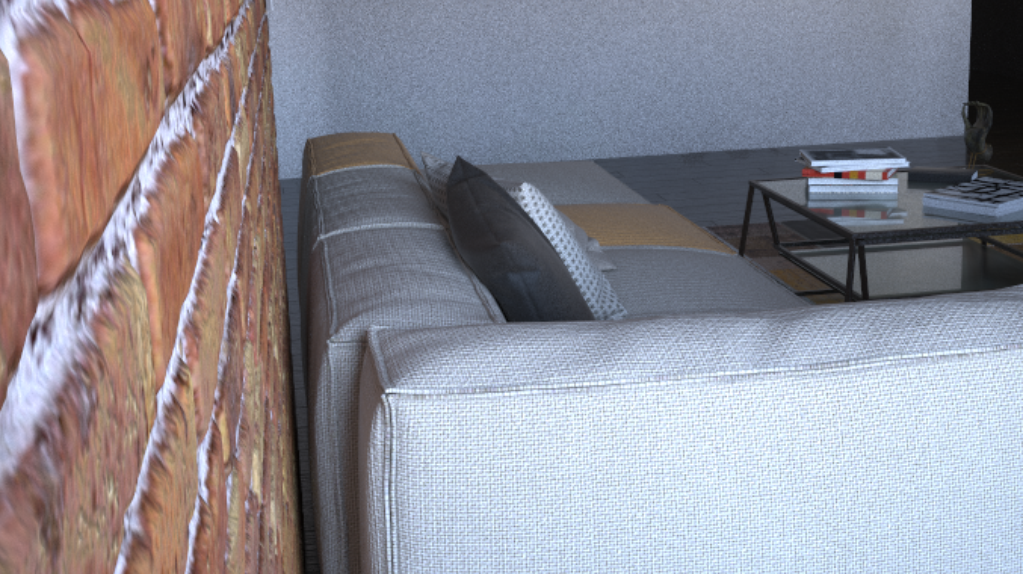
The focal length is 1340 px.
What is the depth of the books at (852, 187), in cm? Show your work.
Endpoints: (807, 187), (898, 186)
Real size: about 26.7 cm
Size in the image = sqrt((898 - 807)^2 + (187 - 186)^2) = 91 px
Depth = focal length * real size / size in the image = 1340 * 26.7 / 91 = 393.2 cm
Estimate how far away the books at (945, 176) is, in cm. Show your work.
Endpoints: (900, 169), (982, 170)
Real size: about 24.2 cm
Size in the image = sqrt((982 - 900)^2 + (170 - 169)^2) = 82 px
Depth = focal length * real size / size in the image = 1340 * 24.2 / 82 = 395.5 cm
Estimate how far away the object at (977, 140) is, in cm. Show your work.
Endpoints: (976, 101), (976, 170)
Real size: about 20.8 cm
Size in the image = 170 - 101 = 69 px
Depth = focal length * real size / size in the image = 1340 * 20.8 / 69 = 403.9 cm
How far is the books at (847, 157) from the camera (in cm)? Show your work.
Endpoints: (801, 160), (905, 158)
Real size: about 30.3 cm
Size in the image = sqrt((905 - 801)^2 + (160 - 158)^2) = 104 px
Depth = focal length * real size / size in the image = 1340 * 30.3 / 104 = 390.4 cm
